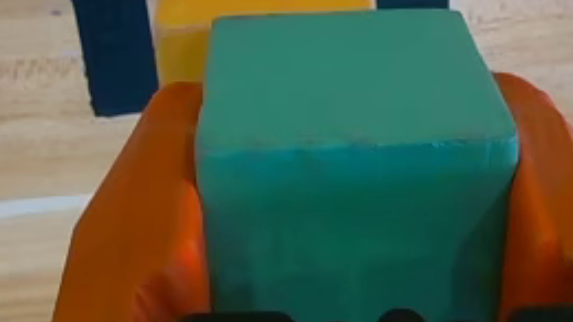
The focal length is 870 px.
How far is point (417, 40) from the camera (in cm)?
13.3
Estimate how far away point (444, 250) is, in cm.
11.8
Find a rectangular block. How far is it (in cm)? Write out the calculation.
Location: (358, 133)
Endpoints: (199, 180), (514, 166)
Size in the image = sqrt((514 - 199)**2 + (180 - 166)**2) = 315 px
Physical size ~ 4.1 cm
Depth = focal length * physical size / size in the image = 870 * 4.1 / 315 = 11.3 cm
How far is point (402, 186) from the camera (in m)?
0.11
